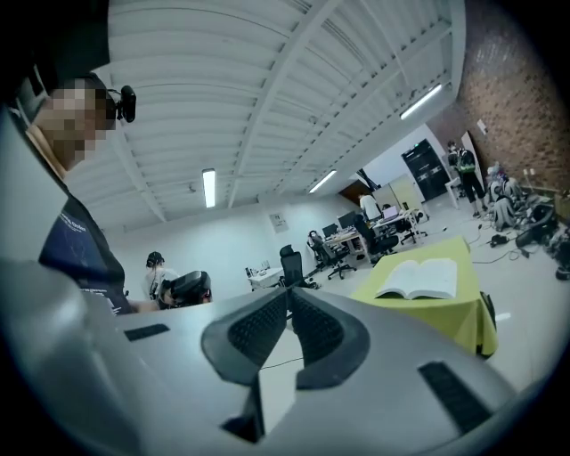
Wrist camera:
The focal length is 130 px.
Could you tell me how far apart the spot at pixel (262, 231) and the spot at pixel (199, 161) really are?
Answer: 2.429 m
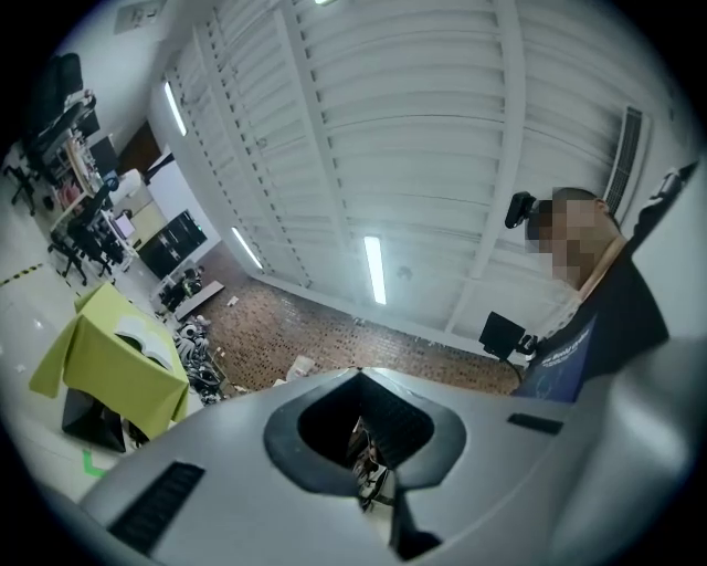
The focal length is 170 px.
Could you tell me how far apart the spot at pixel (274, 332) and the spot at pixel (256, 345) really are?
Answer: 0.473 m
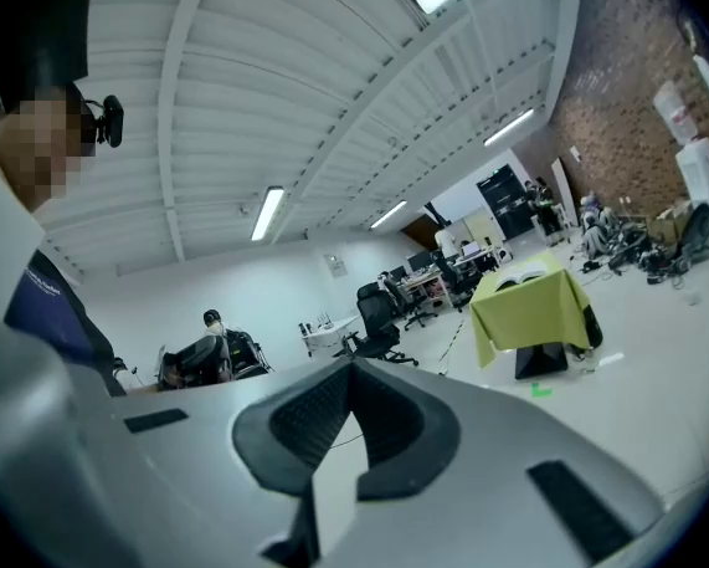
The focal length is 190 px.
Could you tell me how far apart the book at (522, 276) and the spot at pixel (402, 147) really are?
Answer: 2.895 m
